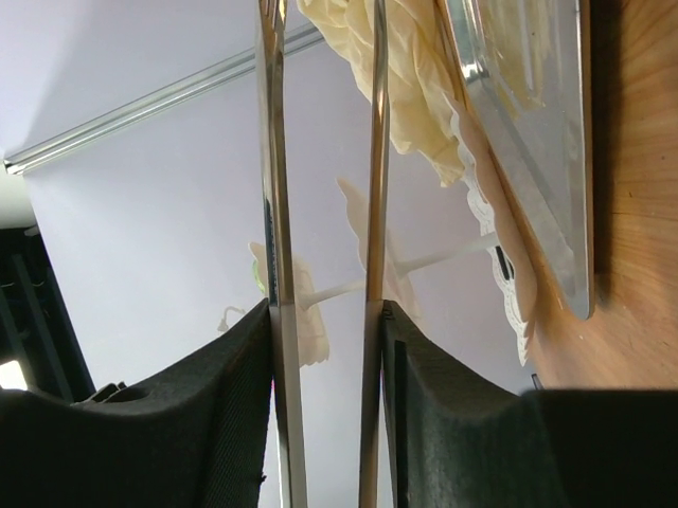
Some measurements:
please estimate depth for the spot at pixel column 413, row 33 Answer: 48.0 cm
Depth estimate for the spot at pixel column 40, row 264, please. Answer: 216.3 cm
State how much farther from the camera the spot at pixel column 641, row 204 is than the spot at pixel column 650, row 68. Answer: 2.9 cm
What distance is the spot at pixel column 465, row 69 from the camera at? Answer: 37.0 cm
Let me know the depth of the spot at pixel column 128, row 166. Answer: 95.8 cm
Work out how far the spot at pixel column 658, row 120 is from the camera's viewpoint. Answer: 10.9 cm
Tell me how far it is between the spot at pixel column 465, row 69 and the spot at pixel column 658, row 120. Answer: 28.9 cm
